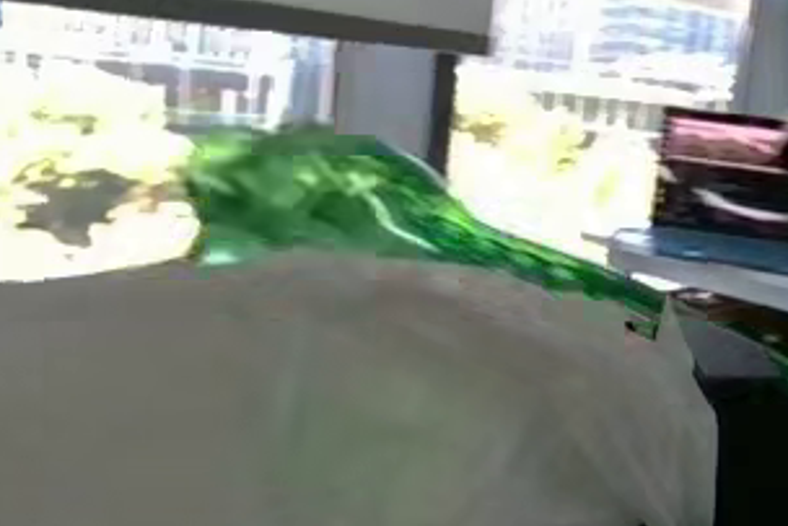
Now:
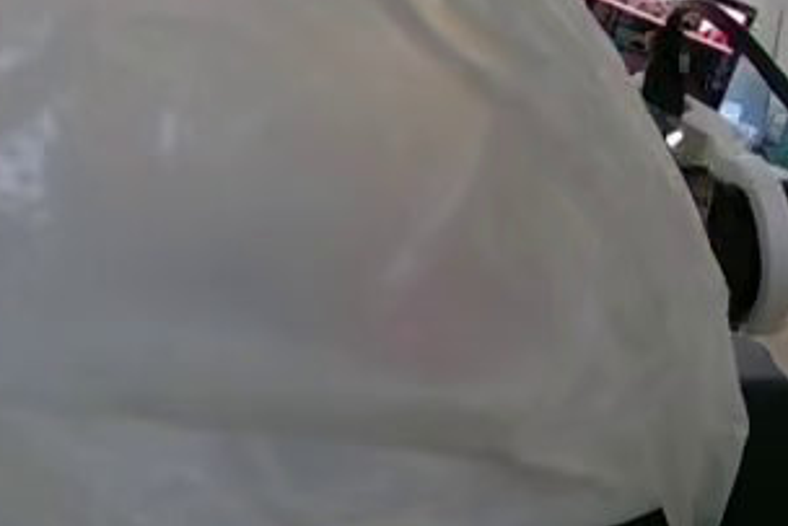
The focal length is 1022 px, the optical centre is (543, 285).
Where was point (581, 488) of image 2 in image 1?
moved
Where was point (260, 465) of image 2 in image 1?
out of view
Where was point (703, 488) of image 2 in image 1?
moved
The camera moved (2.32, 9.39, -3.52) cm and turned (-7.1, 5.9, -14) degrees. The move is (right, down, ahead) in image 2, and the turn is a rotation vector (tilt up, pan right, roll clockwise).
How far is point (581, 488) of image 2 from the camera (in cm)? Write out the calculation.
Same point in image 1: it moved, so can't triangulate
Depth by eye ≈ 6.4 cm
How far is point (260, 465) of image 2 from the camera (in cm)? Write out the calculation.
Same point in image 1: out of view, so can't triangulate
Depth by eye ≈ 6.7 cm
